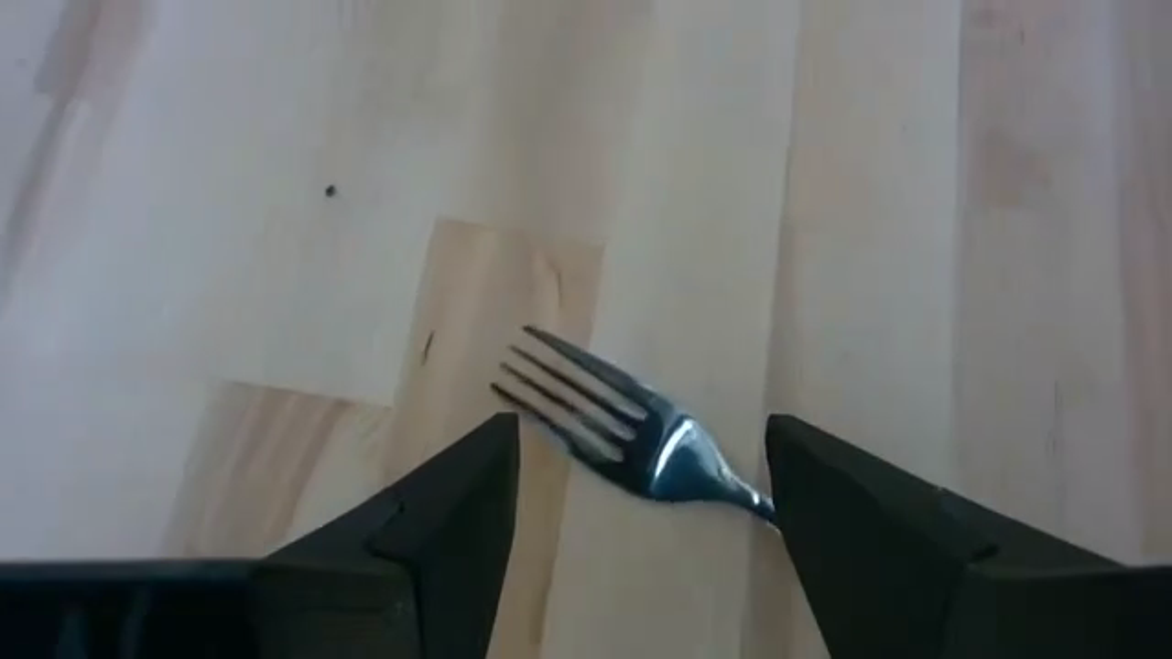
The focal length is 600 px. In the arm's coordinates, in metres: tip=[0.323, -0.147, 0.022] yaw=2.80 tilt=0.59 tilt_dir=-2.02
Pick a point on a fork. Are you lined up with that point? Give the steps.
Fork: at (661, 458)
Going straight down, the gripper lands at: (626, 447)
Error right in the image ≈ 0.008 m
Error up in the image ≈ -0.002 m
Image right, in the arm's axes = (cos(yaw), sin(yaw)) = (cos(2.80), sin(2.80)) = (-0.942, 0.335)
Image up, in the arm's axes = (-sin(yaw), cos(yaw)) = (-0.335, -0.942)
Move = error right * image right + error up * image up = 0.008 * (-0.942, 0.335) + (-0.002) * (-0.335, -0.942) = (-0.007, 0.005) m
Target = tip + move = (0.323, -0.147) + (-0.007, 0.005) = (0.316, -0.142) m
Distance to move = sqrt((-0.007)^2 + 0.005^2) = 0.009 m
Lined up (within 0.02 m)? 0.009 < 0.02, so yes
